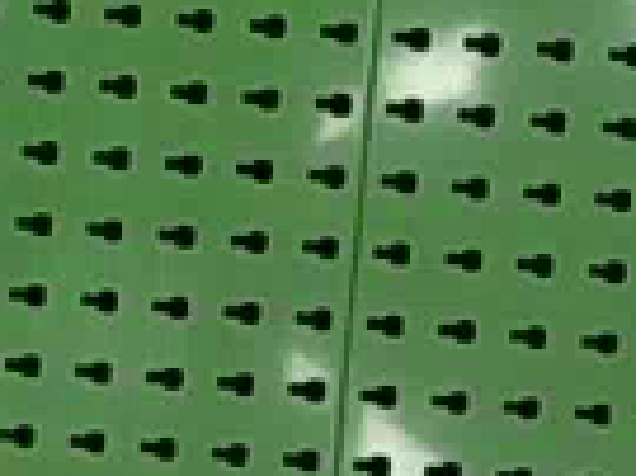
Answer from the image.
<question>what is distance of the spot at pixel [237, 7] to the camera
Report lengths in inches. Leave out the unit.</question>
<answer>23.4</answer>
<question>please estimate depth for the spot at pixel [398, 266]
Report lengths in inches. Leave out the unit.</question>
<answer>24.6</answer>
<question>how far away is the spot at pixel [548, 101] from the camera in this shot
Report lengths in inches. Leave out the unit.</question>
<answer>25.2</answer>
<question>What's the z-distance of the spot at pixel [407, 101] from the camera in inches? Leave out the unit.</question>
<answer>24.6</answer>
<question>Camera-to-spot at pixel [595, 242] range in inches? Leave out the unit.</question>
<answer>25.5</answer>
<question>Depth reading at the spot at pixel [228, 412] in inches? Leave out the unit.</question>
<answer>23.7</answer>
<question>What's the z-distance of the spot at pixel [186, 49] from the camera in inches? Leave out the unit.</question>
<answer>23.2</answer>
